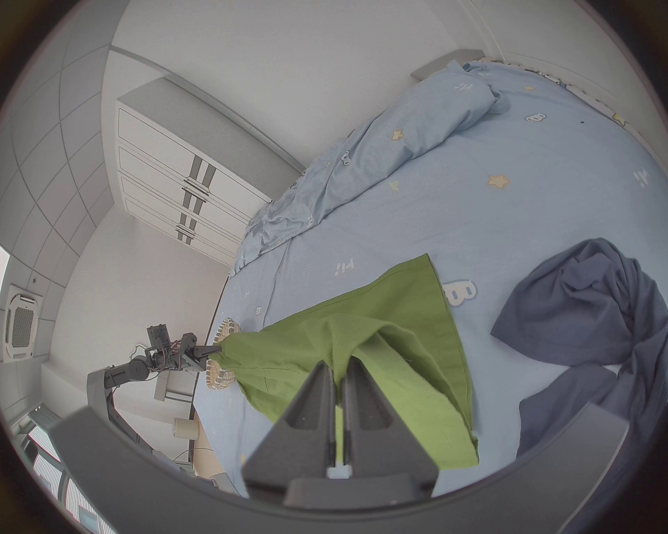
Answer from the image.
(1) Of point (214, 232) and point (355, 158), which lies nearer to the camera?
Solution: point (355, 158)
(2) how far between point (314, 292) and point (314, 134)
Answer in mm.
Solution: around 1378 mm
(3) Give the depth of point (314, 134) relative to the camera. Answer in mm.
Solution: around 1227 mm
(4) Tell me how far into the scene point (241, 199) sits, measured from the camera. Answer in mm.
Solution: around 1259 mm
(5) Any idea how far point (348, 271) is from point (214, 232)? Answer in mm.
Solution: around 1858 mm
